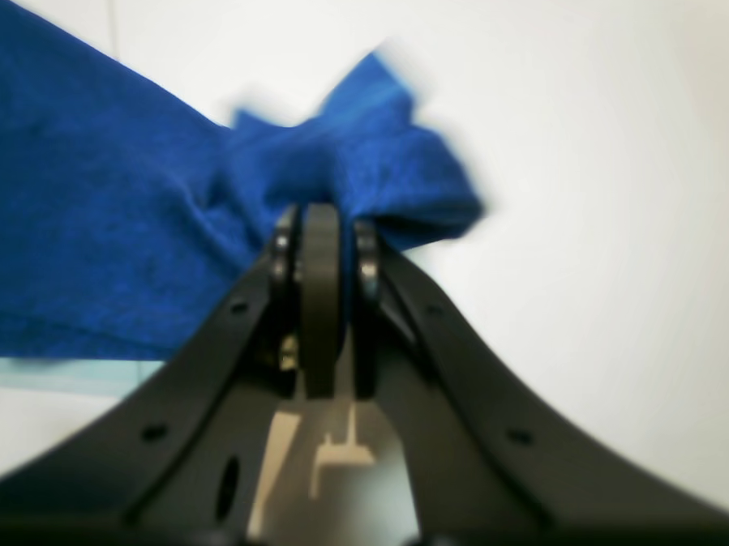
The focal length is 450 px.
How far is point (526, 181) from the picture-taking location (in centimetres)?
22.6

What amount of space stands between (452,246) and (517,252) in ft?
0.105

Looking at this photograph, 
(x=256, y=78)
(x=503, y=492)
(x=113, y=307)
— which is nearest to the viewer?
(x=503, y=492)

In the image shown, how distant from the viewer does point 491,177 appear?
224 millimetres

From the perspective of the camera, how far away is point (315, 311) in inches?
3.66

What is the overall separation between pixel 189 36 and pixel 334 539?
0.804 feet

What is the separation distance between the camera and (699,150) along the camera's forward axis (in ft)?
0.785

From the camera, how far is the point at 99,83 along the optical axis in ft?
0.599

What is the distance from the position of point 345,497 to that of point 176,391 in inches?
5.77

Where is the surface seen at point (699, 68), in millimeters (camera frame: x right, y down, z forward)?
(178, -109, 248)

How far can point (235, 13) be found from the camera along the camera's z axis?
8.80 inches

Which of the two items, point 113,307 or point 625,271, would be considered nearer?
point 113,307

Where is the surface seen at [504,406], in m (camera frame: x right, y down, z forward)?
(0.020, 0.019, 0.064)

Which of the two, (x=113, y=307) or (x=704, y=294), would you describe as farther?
(x=704, y=294)

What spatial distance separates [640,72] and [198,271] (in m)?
0.246

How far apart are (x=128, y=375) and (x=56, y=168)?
0.089m

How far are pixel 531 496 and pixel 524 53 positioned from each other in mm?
243

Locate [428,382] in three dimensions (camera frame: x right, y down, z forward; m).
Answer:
(0.010, 0.018, 0.073)

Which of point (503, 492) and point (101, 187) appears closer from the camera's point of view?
point (503, 492)

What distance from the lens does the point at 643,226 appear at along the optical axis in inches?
9.02

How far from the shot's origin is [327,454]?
18.8 centimetres

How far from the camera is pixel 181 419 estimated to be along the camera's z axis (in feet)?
0.191

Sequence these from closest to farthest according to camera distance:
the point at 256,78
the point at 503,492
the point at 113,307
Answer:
the point at 503,492, the point at 113,307, the point at 256,78
